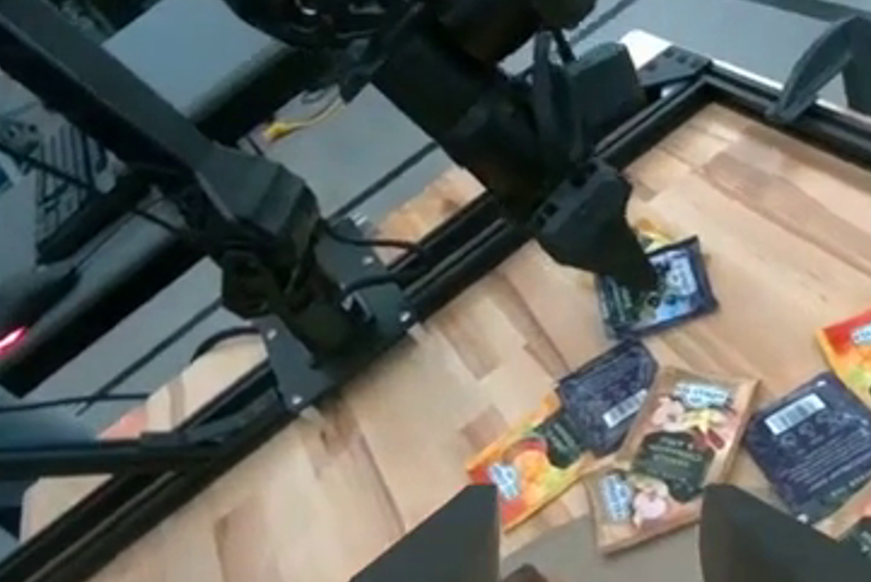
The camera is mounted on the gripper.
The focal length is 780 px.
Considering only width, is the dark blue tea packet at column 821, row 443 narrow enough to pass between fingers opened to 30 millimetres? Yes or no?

No.

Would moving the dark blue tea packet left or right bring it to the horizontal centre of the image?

left

